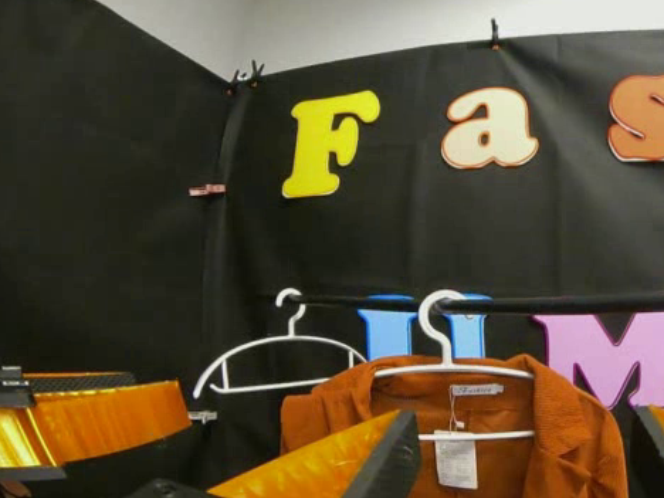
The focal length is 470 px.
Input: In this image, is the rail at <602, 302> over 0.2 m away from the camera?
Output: Yes.
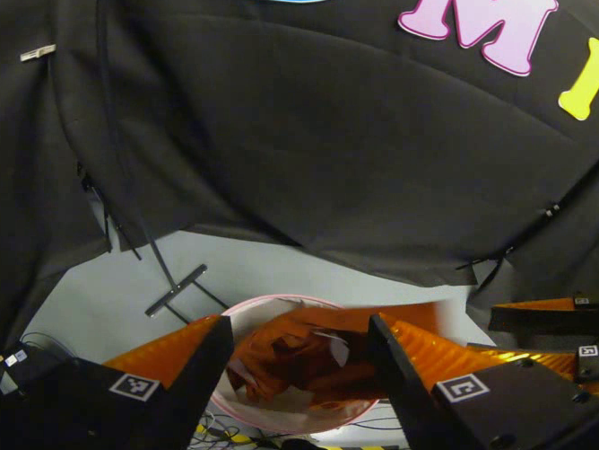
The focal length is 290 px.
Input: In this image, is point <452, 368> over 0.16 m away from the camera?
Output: No.
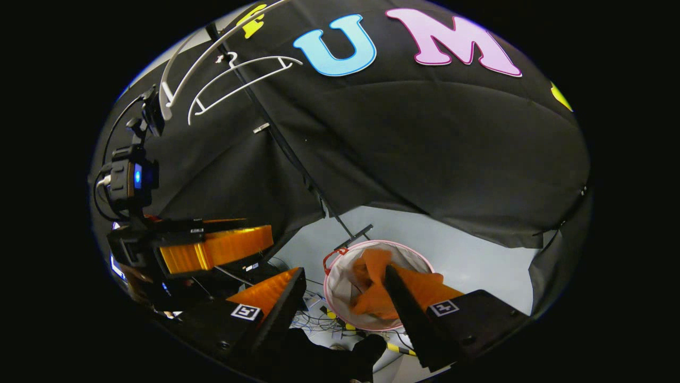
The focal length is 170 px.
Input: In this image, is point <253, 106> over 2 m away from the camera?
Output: No.
